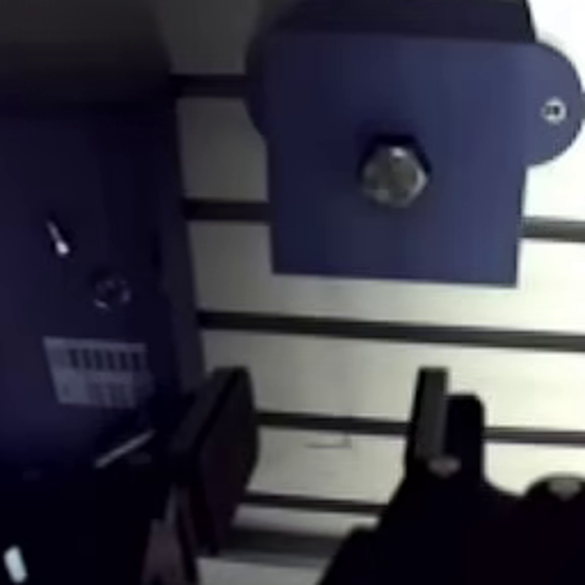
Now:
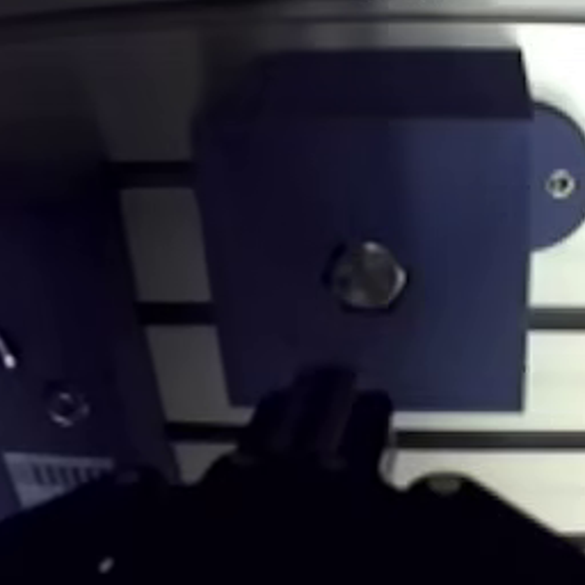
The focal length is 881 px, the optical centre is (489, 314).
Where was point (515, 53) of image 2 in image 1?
[521, 0]
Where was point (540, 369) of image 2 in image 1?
[528, 271]
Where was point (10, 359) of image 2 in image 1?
[63, 247]
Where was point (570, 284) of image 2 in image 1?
[558, 198]
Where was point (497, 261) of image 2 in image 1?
[500, 171]
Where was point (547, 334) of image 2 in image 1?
[536, 241]
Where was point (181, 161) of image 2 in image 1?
[237, 75]
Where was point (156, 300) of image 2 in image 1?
[200, 197]
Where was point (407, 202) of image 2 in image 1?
[433, 107]
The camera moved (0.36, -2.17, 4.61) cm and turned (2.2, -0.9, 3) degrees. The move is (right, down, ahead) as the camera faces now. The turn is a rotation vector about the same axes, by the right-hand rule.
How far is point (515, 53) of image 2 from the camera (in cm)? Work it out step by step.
In image 1: (521, 0)
Lens distortion: too large to triangulate
Depth by eye ≈ 22.9 cm
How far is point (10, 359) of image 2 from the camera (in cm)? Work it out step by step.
In image 1: (63, 247)
Lens distortion: too large to triangulate
Depth by eye ≈ 27.5 cm
